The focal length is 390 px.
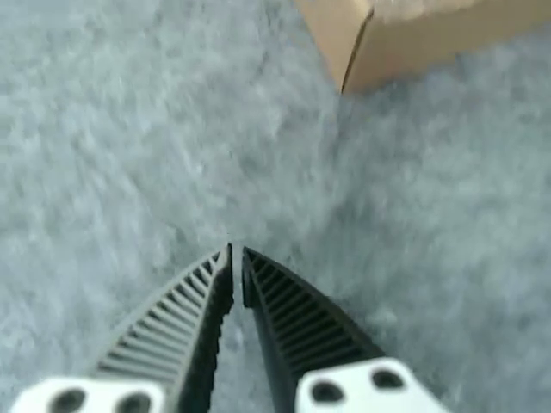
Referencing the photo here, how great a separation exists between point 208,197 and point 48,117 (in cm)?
9.1

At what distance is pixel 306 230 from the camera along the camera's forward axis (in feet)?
0.569

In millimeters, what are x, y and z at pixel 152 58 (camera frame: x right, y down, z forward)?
(-62, -77, 197)

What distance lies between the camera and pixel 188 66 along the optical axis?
195mm

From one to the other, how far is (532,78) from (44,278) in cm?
24.6

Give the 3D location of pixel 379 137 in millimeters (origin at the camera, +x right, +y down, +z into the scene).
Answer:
(49, -34, 184)

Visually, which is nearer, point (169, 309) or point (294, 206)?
point (169, 309)

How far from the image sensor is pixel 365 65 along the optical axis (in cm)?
17.8

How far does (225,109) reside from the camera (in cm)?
18.9

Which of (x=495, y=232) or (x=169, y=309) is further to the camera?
(x=495, y=232)

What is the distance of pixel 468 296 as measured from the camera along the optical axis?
16.4cm

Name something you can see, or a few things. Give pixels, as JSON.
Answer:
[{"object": "brown open-topped cardboard box", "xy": [430, 35]}]

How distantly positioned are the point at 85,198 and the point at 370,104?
142 mm

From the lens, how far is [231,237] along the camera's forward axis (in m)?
0.173

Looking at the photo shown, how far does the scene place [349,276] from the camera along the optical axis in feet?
0.550

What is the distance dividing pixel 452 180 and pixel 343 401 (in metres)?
0.134

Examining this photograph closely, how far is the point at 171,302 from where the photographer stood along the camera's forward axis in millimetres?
105

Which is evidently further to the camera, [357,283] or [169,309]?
[357,283]
